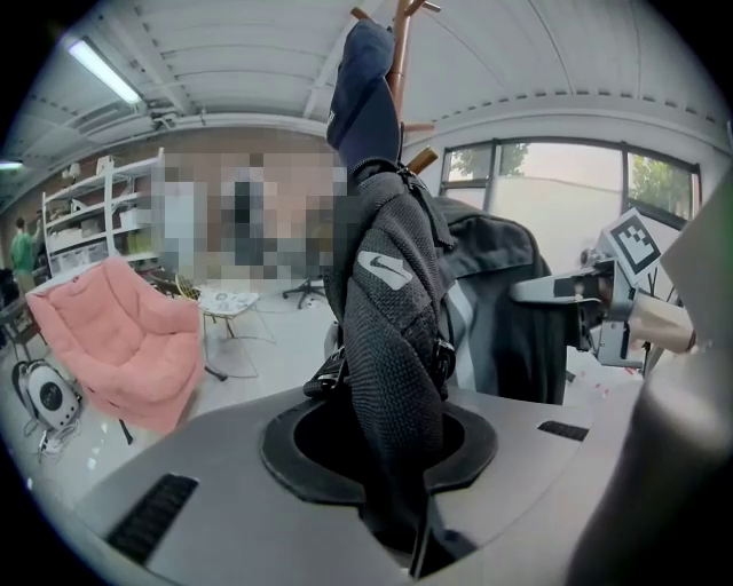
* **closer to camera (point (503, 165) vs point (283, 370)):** Point (283, 370)
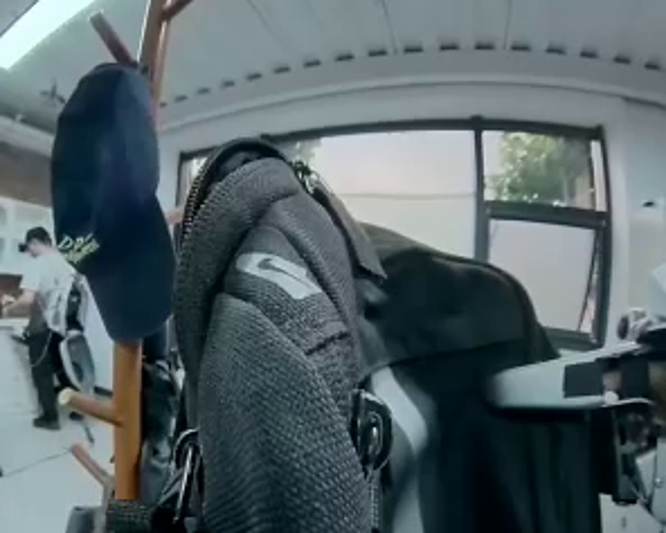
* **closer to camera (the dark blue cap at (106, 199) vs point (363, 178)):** The dark blue cap at (106, 199)
